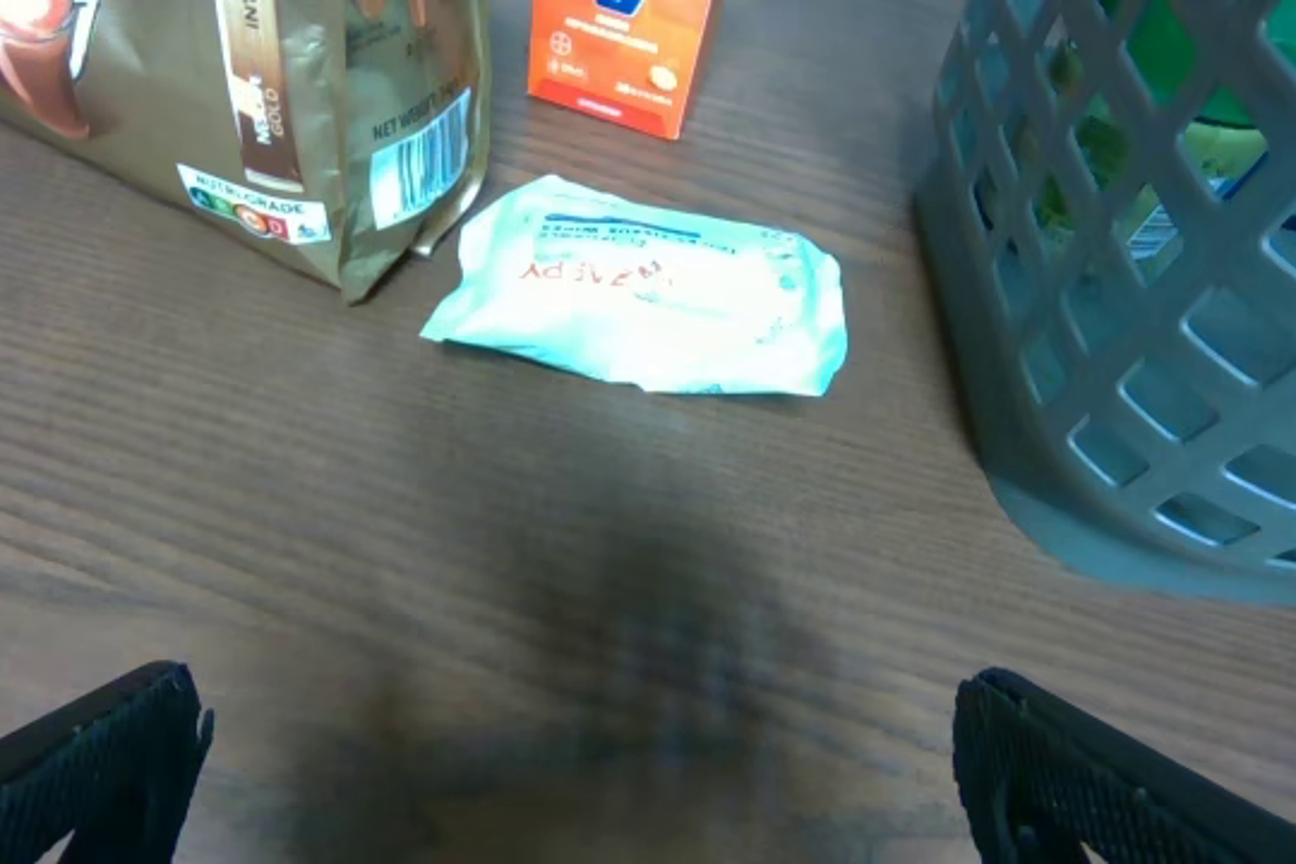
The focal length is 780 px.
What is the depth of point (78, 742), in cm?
7.4
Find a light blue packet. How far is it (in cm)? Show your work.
Position in the image: (670, 301)
Endpoints: (460, 250), (846, 341)
Apparent size = √((846 - 460)² + (341 - 250)²) = 397 px
True size ≈ 12.8 cm
Depth = focal length × true size / apparent size = 780 × 12.8 / 397 = 25.1 cm
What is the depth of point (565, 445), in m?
0.236
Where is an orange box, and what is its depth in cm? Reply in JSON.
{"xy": [610, 46], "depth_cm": 30.2}
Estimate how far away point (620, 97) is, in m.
0.318
